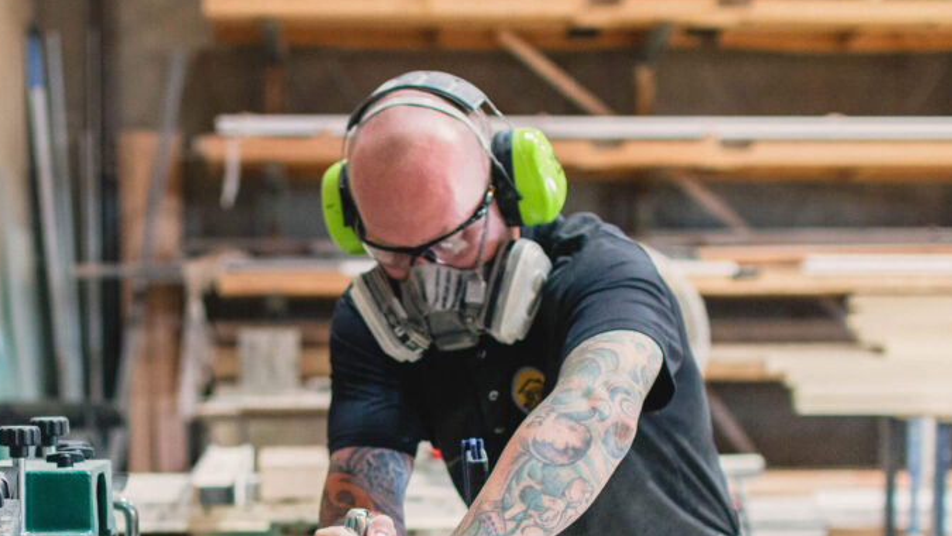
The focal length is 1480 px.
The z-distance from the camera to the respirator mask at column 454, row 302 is 1.39 m.
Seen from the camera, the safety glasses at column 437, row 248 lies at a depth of 1.35 m.
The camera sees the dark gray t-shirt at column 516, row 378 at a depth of 1.45 m.
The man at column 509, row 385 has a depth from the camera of 1.45 m.
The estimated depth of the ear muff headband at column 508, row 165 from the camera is 1.37 m.
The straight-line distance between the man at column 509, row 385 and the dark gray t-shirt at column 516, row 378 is 0.01 m.
